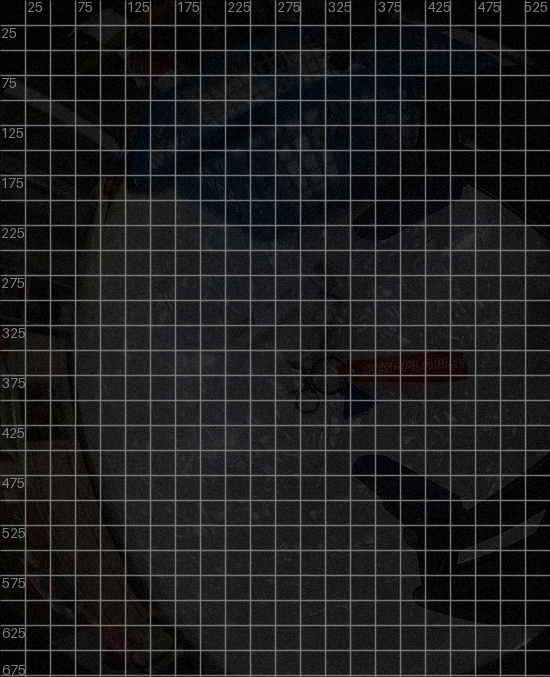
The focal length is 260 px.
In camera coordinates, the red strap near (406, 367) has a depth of 159 mm.
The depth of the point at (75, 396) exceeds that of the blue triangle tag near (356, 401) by 1005 mm.
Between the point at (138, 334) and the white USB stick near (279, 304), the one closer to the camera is the white USB stick near (279, 304).
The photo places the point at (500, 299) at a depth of 154 mm.
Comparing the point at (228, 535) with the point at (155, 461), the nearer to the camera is the point at (228, 535).
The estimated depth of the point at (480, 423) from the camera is 151 mm.
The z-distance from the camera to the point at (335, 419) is 197 mm.
